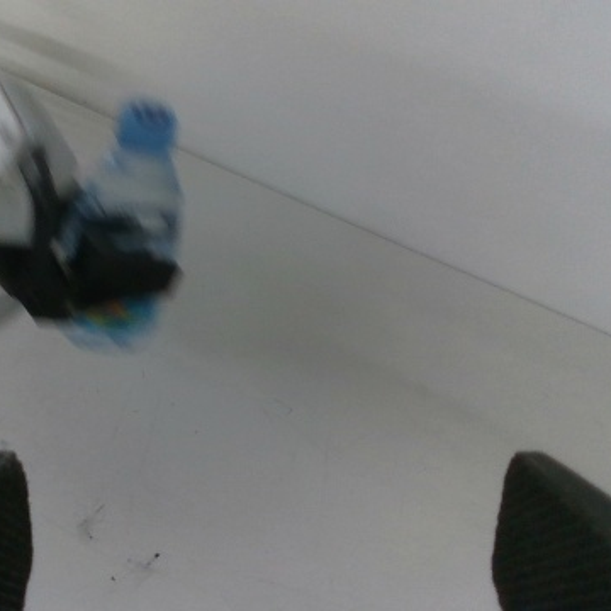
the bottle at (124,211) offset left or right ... 60 millimeters to the left.
